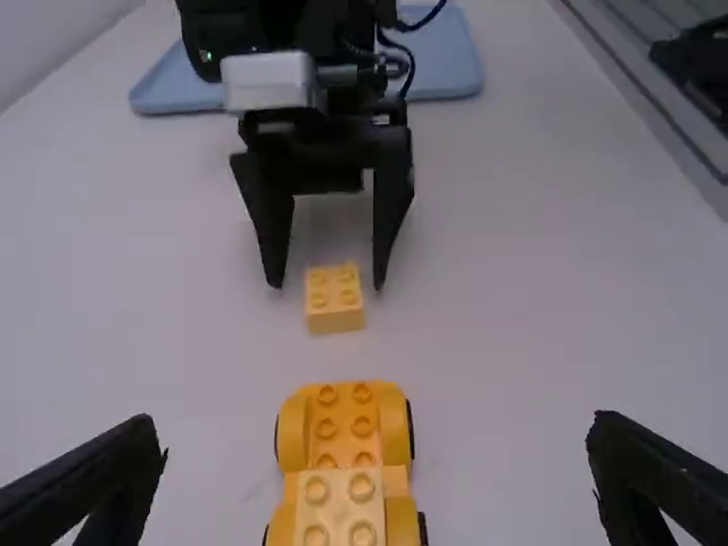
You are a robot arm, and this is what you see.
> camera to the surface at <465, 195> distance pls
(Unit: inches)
Approximately 13.3 in.
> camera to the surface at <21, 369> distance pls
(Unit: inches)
Approximately 10.0 in.
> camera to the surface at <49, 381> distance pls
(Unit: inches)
Approximately 9.7 in.
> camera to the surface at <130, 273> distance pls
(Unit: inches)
Approximately 11.8 in.
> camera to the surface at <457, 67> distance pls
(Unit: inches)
Approximately 19.1 in.
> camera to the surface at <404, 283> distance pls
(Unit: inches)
Approximately 11.0 in.
